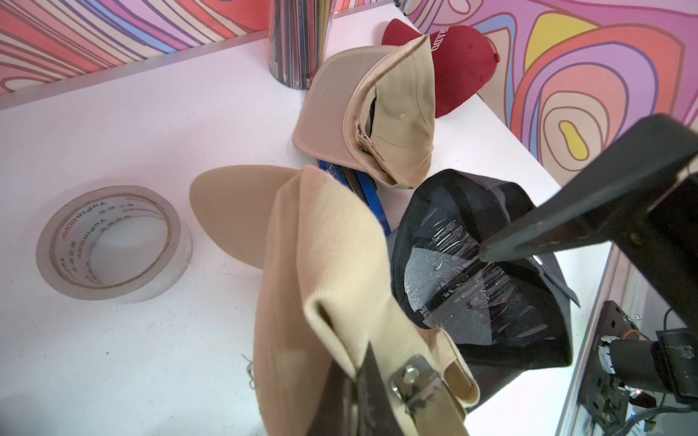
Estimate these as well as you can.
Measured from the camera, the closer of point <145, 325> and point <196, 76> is point <145, 325>.
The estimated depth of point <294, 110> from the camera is 38.3 cm.
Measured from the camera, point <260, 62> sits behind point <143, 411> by 18.0 cm.
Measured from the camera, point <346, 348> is 7.4 cm away.
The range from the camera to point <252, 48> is 40.1 cm.
